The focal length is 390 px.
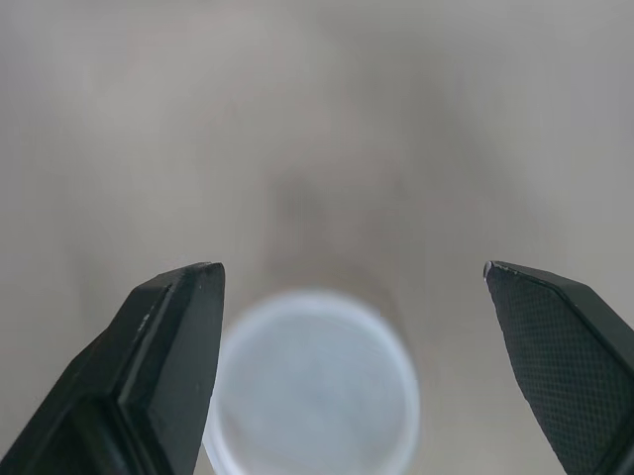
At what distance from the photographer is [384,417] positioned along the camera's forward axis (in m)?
0.123

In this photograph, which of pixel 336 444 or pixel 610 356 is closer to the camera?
pixel 610 356

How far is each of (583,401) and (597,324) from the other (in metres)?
0.013

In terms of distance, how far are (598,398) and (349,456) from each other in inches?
3.22

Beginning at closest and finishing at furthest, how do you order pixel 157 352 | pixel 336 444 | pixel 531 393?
pixel 157 352
pixel 531 393
pixel 336 444

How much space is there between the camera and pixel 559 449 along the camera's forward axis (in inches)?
2.78

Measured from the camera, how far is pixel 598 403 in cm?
6.2

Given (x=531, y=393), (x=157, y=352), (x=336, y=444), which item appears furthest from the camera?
(x=336, y=444)

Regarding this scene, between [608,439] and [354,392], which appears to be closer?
[608,439]

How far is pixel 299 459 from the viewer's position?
0.404 ft

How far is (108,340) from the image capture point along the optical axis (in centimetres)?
6.0

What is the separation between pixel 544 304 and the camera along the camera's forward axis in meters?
0.076

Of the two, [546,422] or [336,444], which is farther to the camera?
[336,444]

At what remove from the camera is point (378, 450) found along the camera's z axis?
11.9 centimetres

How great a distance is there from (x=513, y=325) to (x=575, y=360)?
0.068 ft

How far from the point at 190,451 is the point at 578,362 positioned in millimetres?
69

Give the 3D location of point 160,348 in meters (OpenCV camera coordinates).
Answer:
(-0.025, 0.017, 0.060)

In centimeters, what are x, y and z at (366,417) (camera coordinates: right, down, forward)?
(1.5, 5.7, 12.5)

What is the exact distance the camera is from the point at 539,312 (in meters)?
0.077

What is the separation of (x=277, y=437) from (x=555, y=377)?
87 mm

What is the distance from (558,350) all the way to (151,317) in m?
0.073

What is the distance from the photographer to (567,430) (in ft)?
0.226

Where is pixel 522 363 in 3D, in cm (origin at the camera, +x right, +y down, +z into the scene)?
(4.4, 2.7, 8.4)
